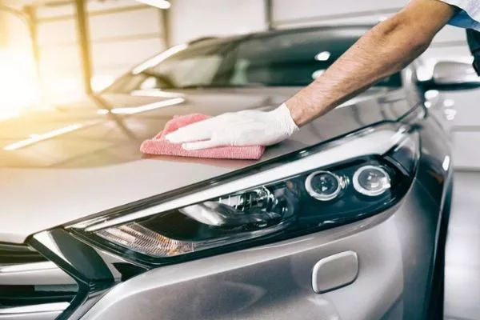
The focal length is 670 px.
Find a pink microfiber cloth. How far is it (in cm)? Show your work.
Position in the image: (180, 152)
Endpoints: (145, 141), (263, 152)
Apparent size = sqrt((263 - 145)**2 + (152 - 141)**2) = 119 px
True size ~ 21.6 cm
Distance = focal length * true size / apparent size = 670 * 21.6 / 119 = 121.6 cm
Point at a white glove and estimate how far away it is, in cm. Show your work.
Position in the image: (238, 130)
Endpoints: (166, 138), (294, 122)
Apparent size = sqrt((294 - 166)**2 + (138 - 122)**2) = 129 px
True size ~ 24.3 cm
Distance = focal length * true size / apparent size = 670 * 24.3 / 129 = 126.2 cm
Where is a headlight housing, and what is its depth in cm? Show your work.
Position in the image: (262, 210)
Endpoints: (80, 236), (414, 174)
Apparent size = sqrt((414 - 80)**2 + (236 - 174)**2) = 340 px
True size ~ 56.5 cm
Distance = focal length * true size / apparent size = 670 * 56.5 / 340 = 111.3 cm
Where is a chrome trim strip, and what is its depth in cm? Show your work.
Position in the image: (271, 174)
Endpoints: (67, 227), (408, 134)
Apparent size = sqrt((408 - 67)**2 + (227 - 134)**2) = 353 px
True size ~ 61.1 cm
Distance = focal length * true size / apparent size = 670 * 61.1 / 353 = 116.0 cm
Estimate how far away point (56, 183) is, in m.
1.128
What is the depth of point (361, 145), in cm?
118.1
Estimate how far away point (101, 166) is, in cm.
117.8
